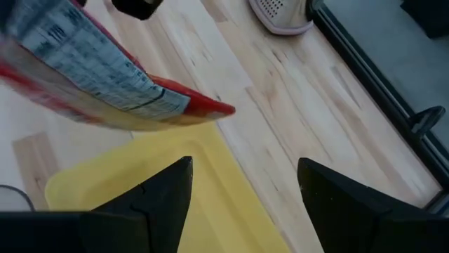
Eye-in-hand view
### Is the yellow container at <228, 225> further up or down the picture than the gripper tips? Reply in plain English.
In the picture, the yellow container at <228, 225> appears further down.

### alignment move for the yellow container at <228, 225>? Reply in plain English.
The in-plane displacement between the gripper axis and the yellow container at <228, 225> amounts to 0.6cm to the left and 17.4cm down.

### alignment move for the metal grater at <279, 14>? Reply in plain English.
The in-plane displacement between the gripper axis and the metal grater at <279, 14> amounts to 9.1cm to the right and 10.5cm up.

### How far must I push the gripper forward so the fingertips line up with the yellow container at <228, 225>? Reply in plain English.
Along where the gripper points, the separation between its tips and the yellow container at <228, 225> is 14.3cm.

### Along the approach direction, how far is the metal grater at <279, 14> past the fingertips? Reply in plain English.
Ignoring sideways offset, the metal grater at <279, 14> is ahead of the fingertips along the approach axis by 37.7cm.

